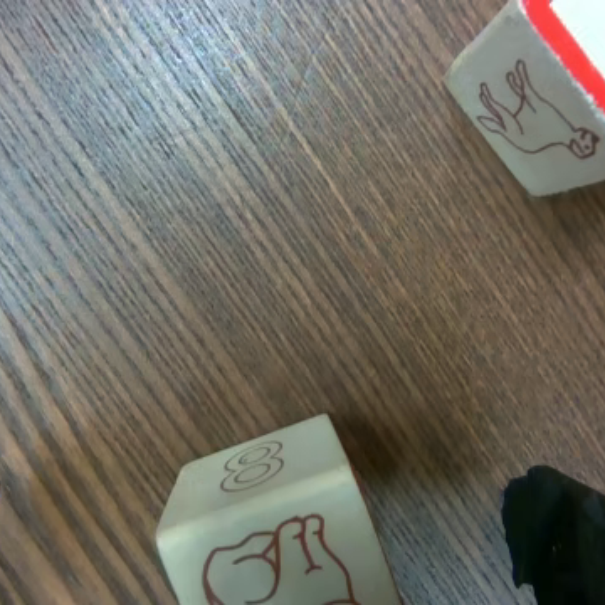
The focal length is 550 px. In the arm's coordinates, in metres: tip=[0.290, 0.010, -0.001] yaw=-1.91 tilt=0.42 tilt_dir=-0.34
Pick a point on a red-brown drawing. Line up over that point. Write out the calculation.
Red-brown drawing: pixel (281, 568)
Where the gripper would land: (253, 497)
Error right in the picture ~ 0.004 m
Error up in the picture ~ -0.002 m
Picture right, in the arm's axes = (cos(yaw), sin(yaw)) = (cos(-1.91), sin(-1.91)) = (-0.333, -0.943)
Picture up, in the arm's axes = (-sin(yaw), cos(yaw)) = (0.943, -0.333)
Move = error right * picture right + error up * picture up = 0.004 * (-0.333, -0.943) + (-0.002) * (0.943, -0.333) = (-0.003, -0.003) m
New position = tip + move = (0.290, 0.010) + (-0.003, -0.003) = (0.287, 0.007) m
Distance to move = sqrt((-0.003)**2 + (-0.003)**2) = 0.004 m
Already lined up (within 0.02 m)? 0.004 < 0.02, so yes
